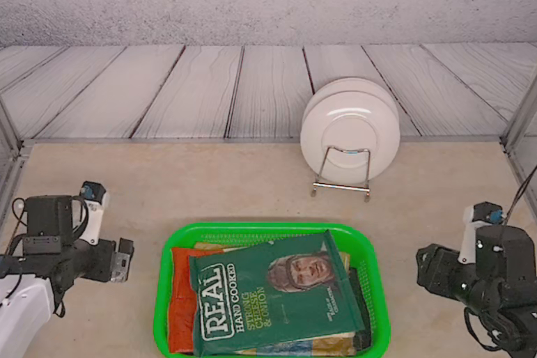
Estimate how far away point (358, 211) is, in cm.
111.0
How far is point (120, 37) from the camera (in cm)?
106.5
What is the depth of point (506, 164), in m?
1.20
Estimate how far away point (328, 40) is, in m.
1.07
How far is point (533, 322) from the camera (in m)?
0.58
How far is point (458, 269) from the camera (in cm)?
73.3
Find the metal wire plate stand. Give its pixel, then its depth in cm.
(366, 189), 110.8 cm
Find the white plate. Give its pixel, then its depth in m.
(351, 127), 1.047 m
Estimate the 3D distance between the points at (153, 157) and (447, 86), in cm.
67.5
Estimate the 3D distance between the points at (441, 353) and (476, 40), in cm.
61.9
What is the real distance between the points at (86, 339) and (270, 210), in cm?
43.9
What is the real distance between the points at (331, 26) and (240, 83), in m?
0.23
